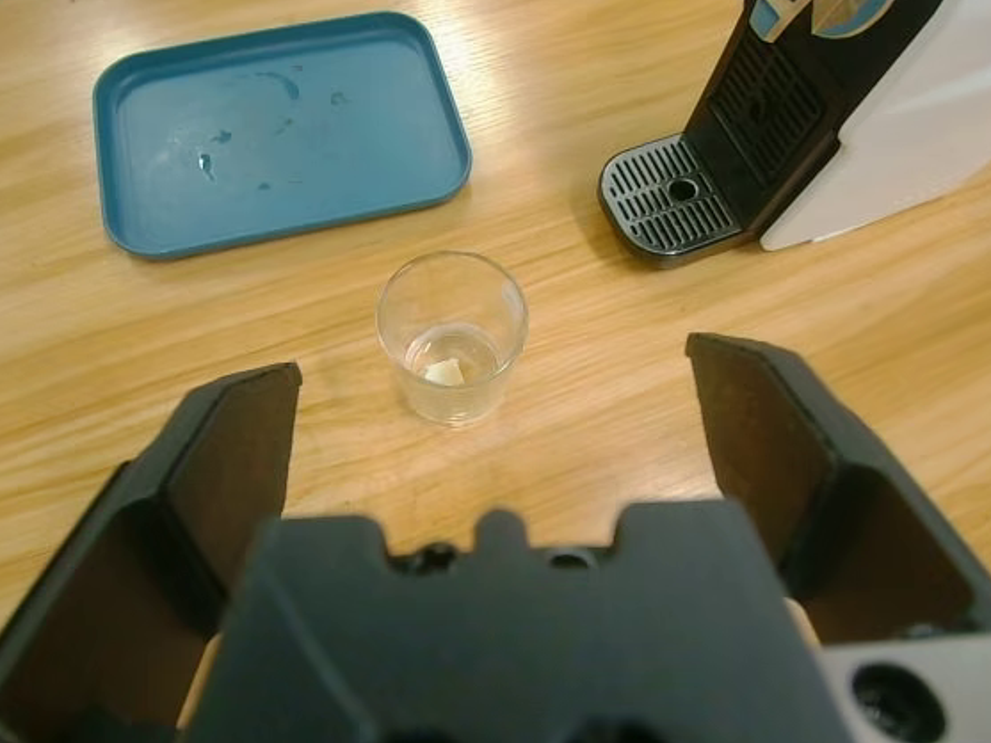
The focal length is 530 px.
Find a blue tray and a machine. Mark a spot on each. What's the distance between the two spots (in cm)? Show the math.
Blue tray: pixel (253, 137), depth ~ 36.5 cm
Machine: pixel (878, 68), depth ~ 22.3 cm
Gap in the image plane ~ 33.2 cm
Depth gap = 36.5 - 22.3 = 14.2 cm
Straight-line distance = sqrt(gap in the image plane**2 + depth gap**2) = sqrt(33.2**2 + 14.2**2) = 36.1 cm
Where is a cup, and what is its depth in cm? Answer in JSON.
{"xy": [451, 317], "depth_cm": 33.7}
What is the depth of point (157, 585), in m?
0.078
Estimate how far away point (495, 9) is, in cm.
41.5
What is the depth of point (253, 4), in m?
0.400
